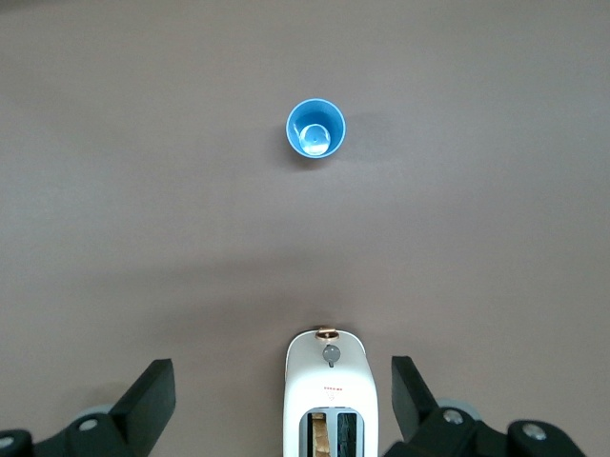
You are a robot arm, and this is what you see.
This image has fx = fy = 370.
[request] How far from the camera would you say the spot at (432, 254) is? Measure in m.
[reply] About 0.640 meters.
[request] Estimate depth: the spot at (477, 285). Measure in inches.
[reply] Estimated at 25.3 inches.
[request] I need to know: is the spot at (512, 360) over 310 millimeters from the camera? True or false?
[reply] True
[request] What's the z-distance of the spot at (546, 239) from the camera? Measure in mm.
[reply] I'd estimate 633 millimeters.
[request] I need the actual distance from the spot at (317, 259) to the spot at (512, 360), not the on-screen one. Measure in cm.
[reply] Roughly 39.5 centimeters in a straight line.
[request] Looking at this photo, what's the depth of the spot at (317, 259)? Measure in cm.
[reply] Maybe 64.4 centimeters.
